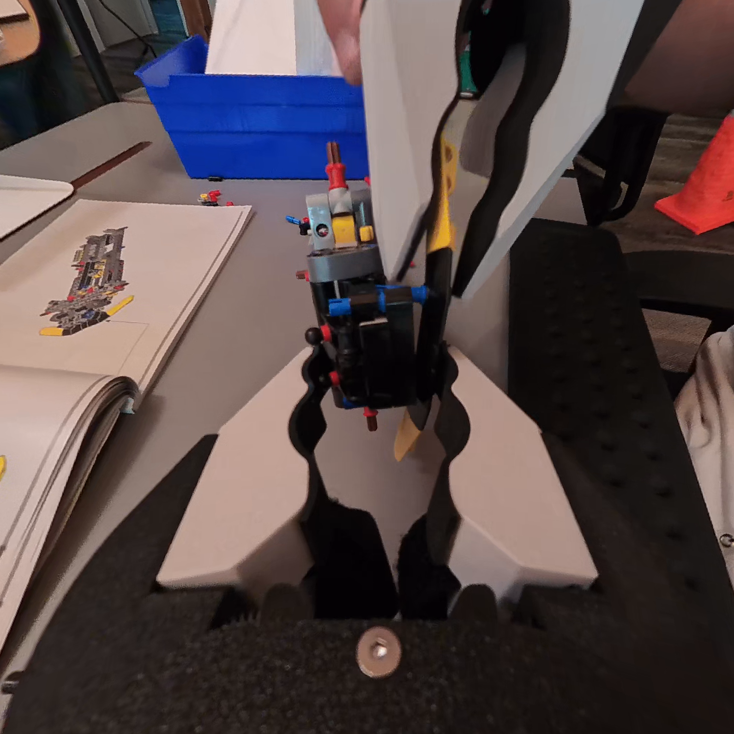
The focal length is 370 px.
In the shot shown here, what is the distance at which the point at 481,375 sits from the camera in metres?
0.119

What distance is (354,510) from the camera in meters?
0.197

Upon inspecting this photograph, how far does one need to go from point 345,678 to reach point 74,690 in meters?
0.036

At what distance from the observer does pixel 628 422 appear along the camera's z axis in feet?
0.680

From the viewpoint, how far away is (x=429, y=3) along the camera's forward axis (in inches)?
3.53

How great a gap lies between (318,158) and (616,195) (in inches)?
35.16

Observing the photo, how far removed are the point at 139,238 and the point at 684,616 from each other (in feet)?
1.508

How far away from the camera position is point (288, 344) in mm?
286

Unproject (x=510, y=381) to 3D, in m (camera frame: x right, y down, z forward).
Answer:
(0.095, 0.011, 0.240)

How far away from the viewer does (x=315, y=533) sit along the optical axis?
2.81 inches

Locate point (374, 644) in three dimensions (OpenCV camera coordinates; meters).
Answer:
(0.001, 0.039, 0.049)

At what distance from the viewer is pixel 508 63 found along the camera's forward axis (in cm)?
12.7

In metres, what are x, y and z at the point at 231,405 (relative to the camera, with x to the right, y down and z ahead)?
(-0.089, 0.027, 0.248)

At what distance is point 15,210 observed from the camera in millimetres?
427

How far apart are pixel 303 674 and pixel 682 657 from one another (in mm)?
53

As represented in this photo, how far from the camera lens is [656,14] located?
10.2 centimetres

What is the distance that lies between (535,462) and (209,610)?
2.76 inches

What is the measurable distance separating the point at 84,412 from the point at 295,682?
0.219 m
